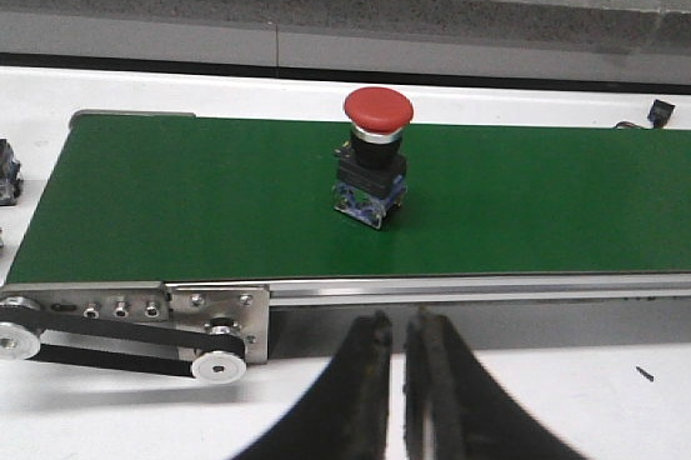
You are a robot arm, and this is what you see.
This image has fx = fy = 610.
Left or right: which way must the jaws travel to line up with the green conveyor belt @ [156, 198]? left
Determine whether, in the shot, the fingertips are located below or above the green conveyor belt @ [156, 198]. below
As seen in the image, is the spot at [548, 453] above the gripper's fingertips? no
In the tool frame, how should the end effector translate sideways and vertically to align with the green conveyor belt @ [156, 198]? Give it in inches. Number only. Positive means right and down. (-5.5, 1.8)
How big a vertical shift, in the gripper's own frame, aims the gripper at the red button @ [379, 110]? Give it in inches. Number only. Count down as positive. -0.4
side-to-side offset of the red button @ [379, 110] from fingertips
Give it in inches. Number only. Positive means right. -0.3
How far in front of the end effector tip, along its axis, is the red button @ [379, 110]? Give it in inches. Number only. 9.0
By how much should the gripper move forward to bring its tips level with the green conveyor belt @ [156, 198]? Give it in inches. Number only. 9.8
